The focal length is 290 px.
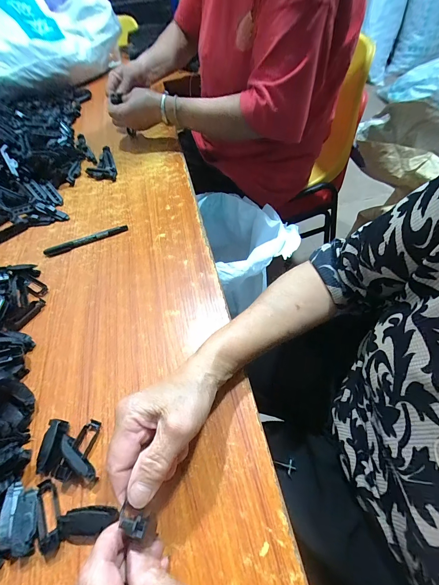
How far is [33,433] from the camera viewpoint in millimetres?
305

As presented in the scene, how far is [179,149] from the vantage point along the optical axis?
0.639 metres

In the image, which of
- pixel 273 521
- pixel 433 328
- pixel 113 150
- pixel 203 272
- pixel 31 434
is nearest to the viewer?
pixel 433 328

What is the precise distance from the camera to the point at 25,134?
1.928 ft

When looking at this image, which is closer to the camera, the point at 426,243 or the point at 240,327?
the point at 426,243

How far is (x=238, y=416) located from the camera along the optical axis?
295mm

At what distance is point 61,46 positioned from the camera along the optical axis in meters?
0.831

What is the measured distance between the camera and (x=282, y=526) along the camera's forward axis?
0.240 m

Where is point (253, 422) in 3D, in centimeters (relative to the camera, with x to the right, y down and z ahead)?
(3.4, 13.2, 29.0)

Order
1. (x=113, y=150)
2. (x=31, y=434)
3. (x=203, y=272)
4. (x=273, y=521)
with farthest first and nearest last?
(x=113, y=150) > (x=203, y=272) > (x=31, y=434) > (x=273, y=521)

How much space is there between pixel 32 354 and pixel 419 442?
417 millimetres

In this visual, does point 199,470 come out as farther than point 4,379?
No

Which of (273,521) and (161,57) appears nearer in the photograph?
(273,521)

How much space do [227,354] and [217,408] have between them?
6.6 cm

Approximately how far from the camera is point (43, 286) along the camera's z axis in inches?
16.83

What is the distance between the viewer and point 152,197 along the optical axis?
53.9 cm

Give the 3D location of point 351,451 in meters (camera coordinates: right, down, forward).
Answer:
(0.139, 0.167, 0.300)

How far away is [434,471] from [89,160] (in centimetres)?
75.3

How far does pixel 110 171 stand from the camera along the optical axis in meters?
0.579

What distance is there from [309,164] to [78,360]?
754mm

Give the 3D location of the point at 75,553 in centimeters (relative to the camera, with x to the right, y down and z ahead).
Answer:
(-12.3, 22.3, 24.3)

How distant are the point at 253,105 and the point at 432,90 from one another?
7.873 ft

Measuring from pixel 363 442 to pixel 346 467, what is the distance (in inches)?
1.35
